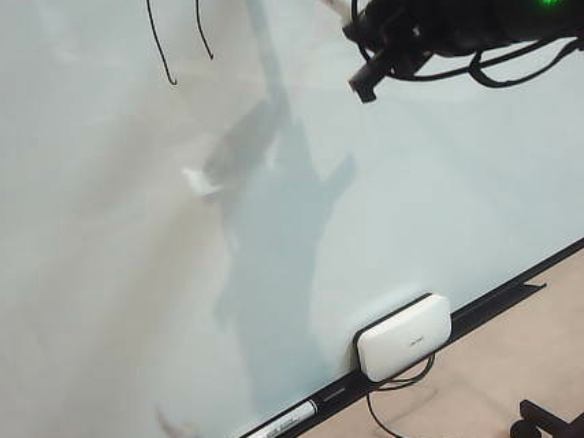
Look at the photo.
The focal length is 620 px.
distance camera to the surface at (x=241, y=216) - 0.58 meters
the surface at (x=339, y=63) depth from viewpoint - 0.60 meters
the surface at (x=360, y=340) distance from lens - 0.69 meters
estimated depth of the surface at (x=449, y=10) - 0.40 meters
range to the surface at (x=385, y=297) - 0.72 meters
depth of the surface at (x=297, y=147) - 0.60 meters
